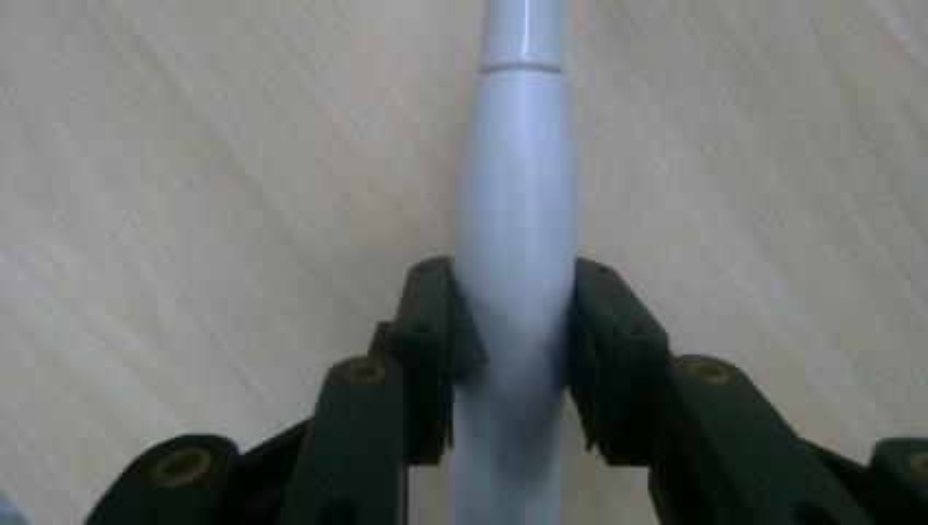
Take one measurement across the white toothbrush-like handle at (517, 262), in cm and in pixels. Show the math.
Real size: about 2.2 cm
Opposite edges: (454, 261), (574, 263)
Size in the image = sqrt((574 - 454)^2 + (263 - 261)^2) = 120 px
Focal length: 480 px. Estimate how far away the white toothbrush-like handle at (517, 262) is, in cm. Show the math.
Depth = focal length * real size / size in the image = 480 * 2.2 / 120 = 8.8 cm
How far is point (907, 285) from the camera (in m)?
0.130
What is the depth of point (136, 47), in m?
0.127
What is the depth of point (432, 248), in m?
0.130
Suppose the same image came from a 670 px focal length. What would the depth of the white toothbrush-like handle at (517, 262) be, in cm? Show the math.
Depth = focal length * real size / size in the image = 670 * 2.2 / 120 = 12.3 cm
